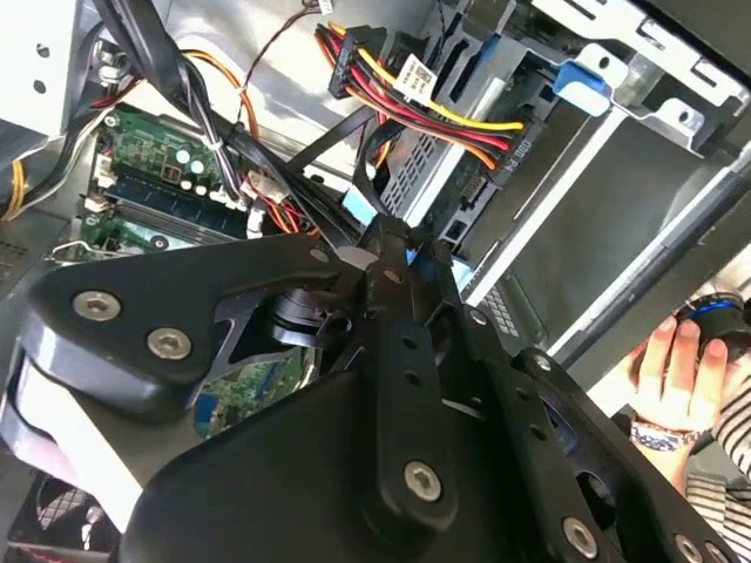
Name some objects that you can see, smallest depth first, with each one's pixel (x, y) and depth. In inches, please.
black cable bundle: [335, 223]; 9.7 in
black cable bundle: [358, 119]; 10.0 in
black cable bundle: [78, 123]; 10.4 in
green circuit board: [136, 140]; 11.0 in
green circuit board: [102, 232]; 12.2 in
green circuit board: [244, 393]; 16.5 in
wrist watch: [648, 435]; 18.7 in

